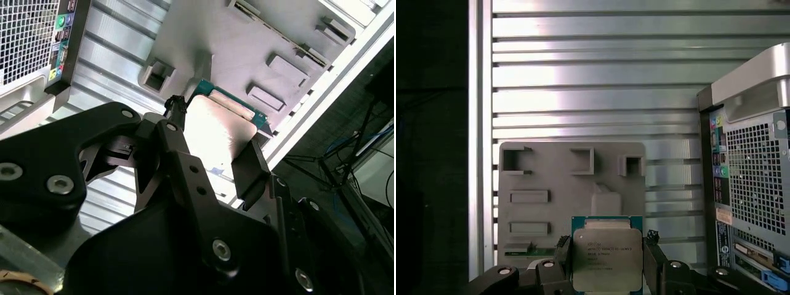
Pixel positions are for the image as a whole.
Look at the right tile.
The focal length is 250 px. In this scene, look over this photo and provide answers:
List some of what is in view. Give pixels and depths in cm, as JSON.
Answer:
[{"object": "grey fixture plate", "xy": [549, 177], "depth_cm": 36.2}, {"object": "cpu", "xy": [607, 257], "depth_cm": 14.9}]

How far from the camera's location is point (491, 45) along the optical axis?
1.242ft

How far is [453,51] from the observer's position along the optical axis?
1217 mm

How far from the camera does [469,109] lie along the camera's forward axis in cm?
37.1

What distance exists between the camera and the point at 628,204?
365 millimetres

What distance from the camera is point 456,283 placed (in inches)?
45.45

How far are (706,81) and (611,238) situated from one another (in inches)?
13.00

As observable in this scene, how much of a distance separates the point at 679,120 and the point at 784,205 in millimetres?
186

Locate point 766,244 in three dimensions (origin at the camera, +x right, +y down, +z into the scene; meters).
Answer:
(0.184, 0.099, 0.254)

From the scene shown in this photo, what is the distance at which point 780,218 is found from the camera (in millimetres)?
234

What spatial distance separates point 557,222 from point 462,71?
1.16 meters

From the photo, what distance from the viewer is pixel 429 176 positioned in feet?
3.89

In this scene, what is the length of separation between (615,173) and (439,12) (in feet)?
4.59

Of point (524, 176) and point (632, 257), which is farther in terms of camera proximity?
point (524, 176)

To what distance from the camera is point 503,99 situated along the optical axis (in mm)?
375

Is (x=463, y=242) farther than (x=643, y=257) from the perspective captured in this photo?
Yes

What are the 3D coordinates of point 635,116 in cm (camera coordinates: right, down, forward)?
(6.7, -5.3, 37.8)

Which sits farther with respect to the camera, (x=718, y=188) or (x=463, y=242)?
(x=463, y=242)
